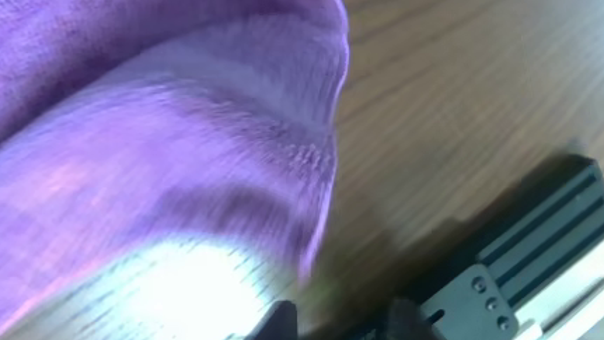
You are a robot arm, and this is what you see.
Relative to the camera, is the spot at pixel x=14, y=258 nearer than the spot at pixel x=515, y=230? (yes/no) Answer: yes
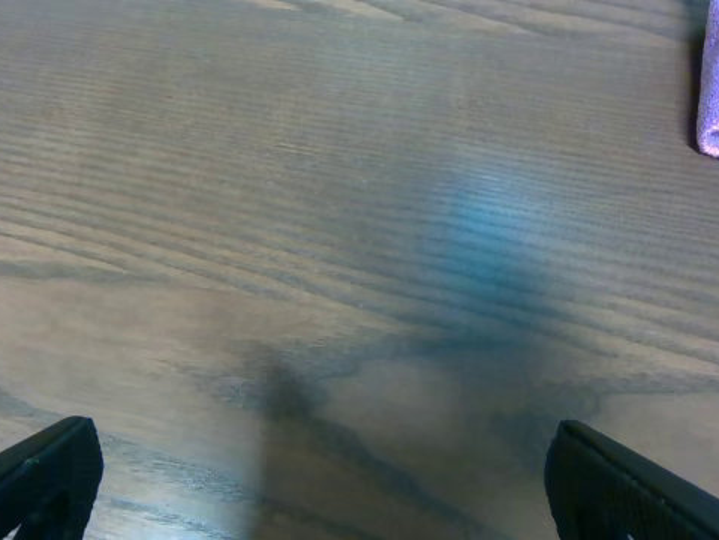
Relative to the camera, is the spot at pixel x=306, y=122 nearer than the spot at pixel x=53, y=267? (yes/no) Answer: no
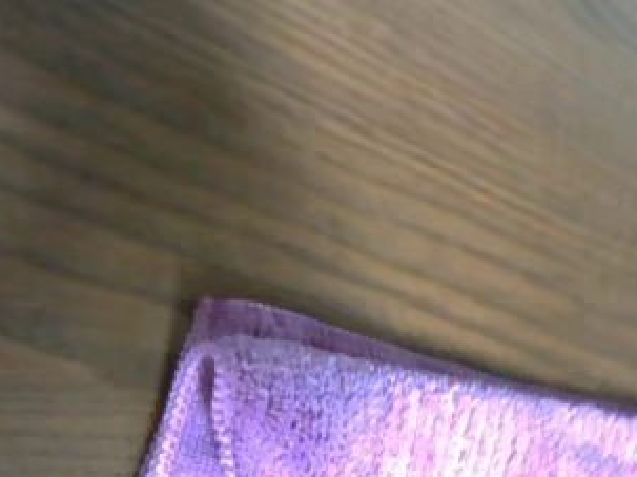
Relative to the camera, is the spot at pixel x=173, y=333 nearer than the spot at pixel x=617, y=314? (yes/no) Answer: yes
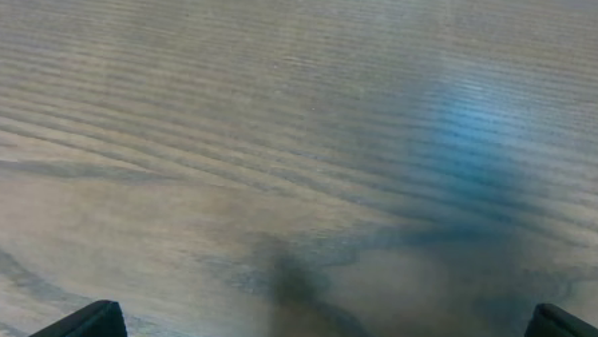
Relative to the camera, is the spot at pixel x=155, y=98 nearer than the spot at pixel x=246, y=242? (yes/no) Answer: no
